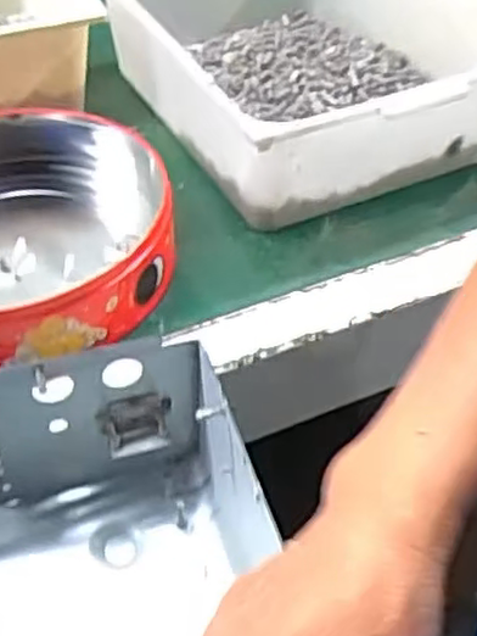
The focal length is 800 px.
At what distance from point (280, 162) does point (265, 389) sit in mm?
171

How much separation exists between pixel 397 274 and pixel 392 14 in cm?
31.7

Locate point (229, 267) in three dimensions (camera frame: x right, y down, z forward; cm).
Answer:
(-0.8, -4.0, 64.0)

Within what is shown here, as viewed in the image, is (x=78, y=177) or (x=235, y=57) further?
(x=235, y=57)

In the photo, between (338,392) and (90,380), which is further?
(338,392)

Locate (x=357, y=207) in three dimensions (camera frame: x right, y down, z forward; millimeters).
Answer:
(100, -94, 697)

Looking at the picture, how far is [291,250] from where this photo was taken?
2.123 ft

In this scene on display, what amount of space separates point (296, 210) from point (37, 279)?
0.715 ft

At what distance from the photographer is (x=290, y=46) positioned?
83.1cm

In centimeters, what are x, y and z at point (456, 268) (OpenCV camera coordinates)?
(16.4, -3.7, 62.6)

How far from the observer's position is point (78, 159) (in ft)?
2.381

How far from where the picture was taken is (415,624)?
247 mm

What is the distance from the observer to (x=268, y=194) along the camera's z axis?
628 millimetres

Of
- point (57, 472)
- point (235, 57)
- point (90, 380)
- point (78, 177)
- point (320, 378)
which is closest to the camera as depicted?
point (90, 380)

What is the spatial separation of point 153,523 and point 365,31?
580 millimetres

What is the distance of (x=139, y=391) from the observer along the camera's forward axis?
441mm

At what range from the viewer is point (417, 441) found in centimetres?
27.4

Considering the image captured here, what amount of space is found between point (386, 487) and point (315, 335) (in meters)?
0.310

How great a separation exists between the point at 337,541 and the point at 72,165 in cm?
53.5

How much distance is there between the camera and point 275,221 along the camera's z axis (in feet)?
2.184

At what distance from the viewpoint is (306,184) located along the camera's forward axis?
0.636m

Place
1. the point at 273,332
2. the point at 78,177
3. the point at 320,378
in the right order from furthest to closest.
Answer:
the point at 78,177
the point at 320,378
the point at 273,332

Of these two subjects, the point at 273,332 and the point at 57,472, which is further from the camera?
the point at 273,332
